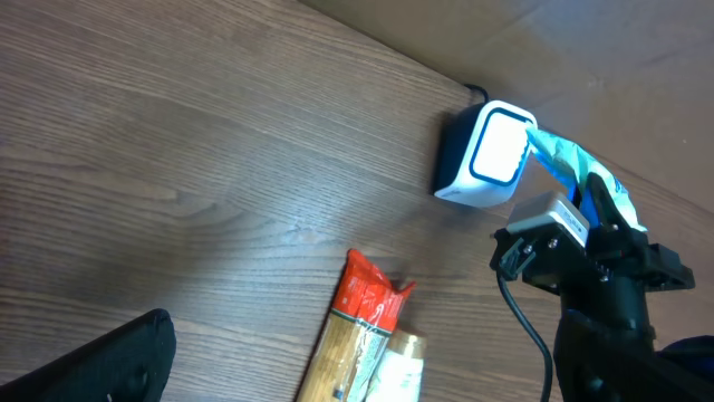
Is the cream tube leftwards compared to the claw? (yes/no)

No

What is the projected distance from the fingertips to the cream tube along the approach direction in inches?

8 inches

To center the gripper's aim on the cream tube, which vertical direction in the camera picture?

Down

